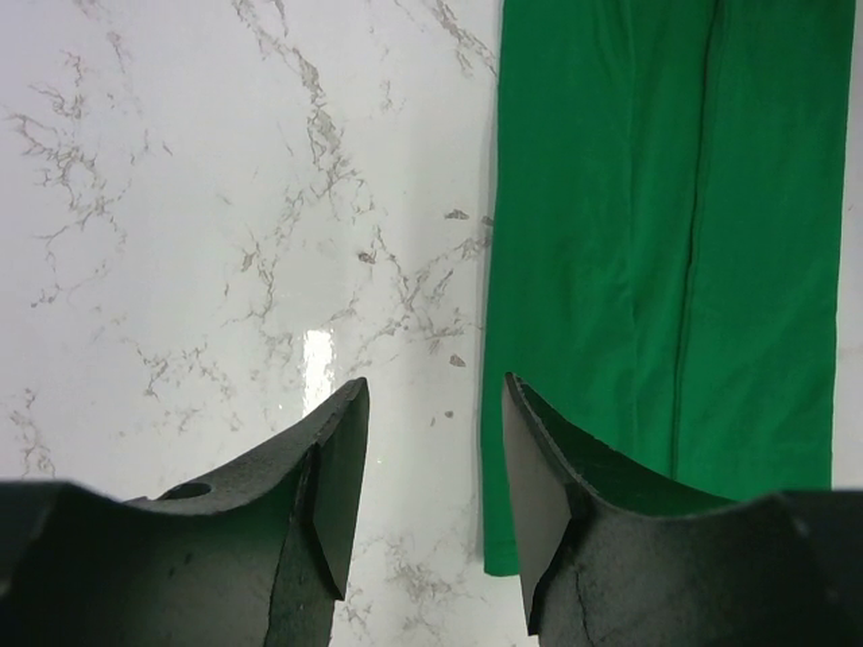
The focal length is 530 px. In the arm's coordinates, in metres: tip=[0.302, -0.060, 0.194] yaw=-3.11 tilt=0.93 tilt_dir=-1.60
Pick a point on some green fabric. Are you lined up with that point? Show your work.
Green fabric: pixel (672, 128)
Going straight down, the gripper lands at: (416, 368)
Gap right in the image ≈ 0.163 m
Gap up in the image ≈ 0.150 m
Image right, in the arm's axes = (cos(yaw), sin(yaw)) = (cos(-3.11), sin(-3.11)) = (-1.000, -0.032)
Image up, in the arm's axes = (-sin(yaw), cos(yaw)) = (0.032, -1.000)
Move = gap right × image right + gap up × image up = 0.163 × (-1.000, -0.032) + 0.150 × (0.032, -1.000) = (-0.158, -0.155) m
Target = tip + move = (0.302, -0.060) + (-0.158, -0.155) = (0.144, -0.215) m
Distance to move = √((-0.158)² + (-0.155)²) = 0.221 m
Lined up (within 0.02 m)? 0.221 ≥ 0.02, so no
